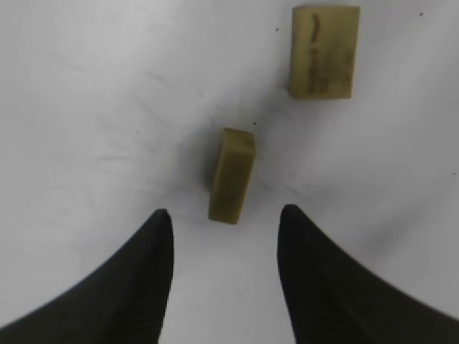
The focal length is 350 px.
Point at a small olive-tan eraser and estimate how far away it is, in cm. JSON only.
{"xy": [231, 175], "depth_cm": 13.2}
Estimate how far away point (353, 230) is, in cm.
16.8
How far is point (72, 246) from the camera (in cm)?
16.7
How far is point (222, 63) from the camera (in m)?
0.135
